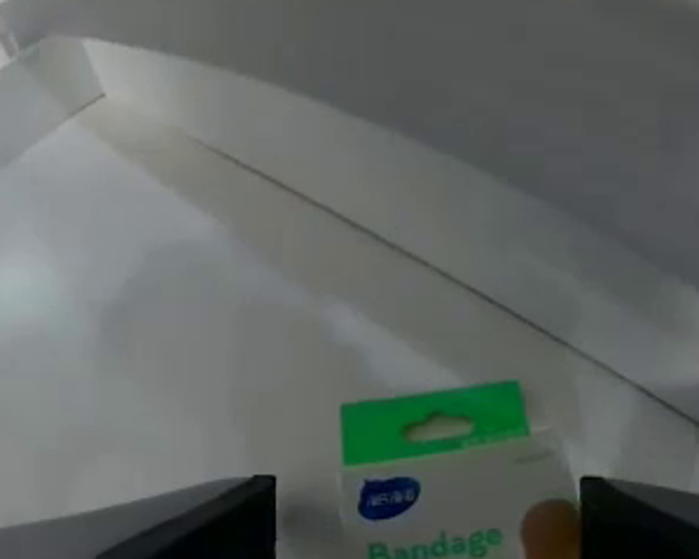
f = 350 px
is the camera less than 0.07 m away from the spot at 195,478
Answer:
No
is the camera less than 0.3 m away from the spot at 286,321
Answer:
Yes
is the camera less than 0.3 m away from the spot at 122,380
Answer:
Yes
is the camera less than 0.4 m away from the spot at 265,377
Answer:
Yes
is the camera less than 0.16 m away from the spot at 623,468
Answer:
Yes
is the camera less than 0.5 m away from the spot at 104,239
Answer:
Yes
